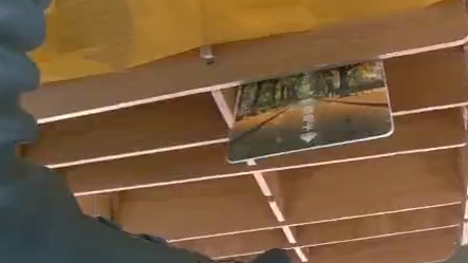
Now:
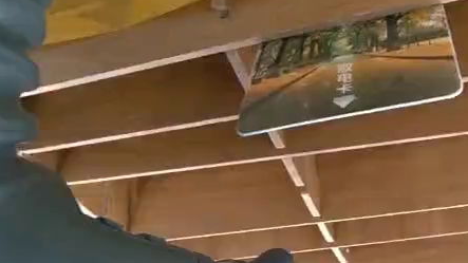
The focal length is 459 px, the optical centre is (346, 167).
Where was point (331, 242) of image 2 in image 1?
[293, 243]
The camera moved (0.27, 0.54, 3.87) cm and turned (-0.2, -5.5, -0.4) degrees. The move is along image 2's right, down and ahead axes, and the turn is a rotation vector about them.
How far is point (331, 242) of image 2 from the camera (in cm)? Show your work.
Same point in image 1: (293, 243)
Lens distortion: small
With the camera's turn undone = (293, 243) rotated by (0.2, 5.5, 0.4) degrees = (337, 241)
Disparity in x = 337 - 331 = 6 px, too small to triangulate
Estimated depth ~ 23.5 cm
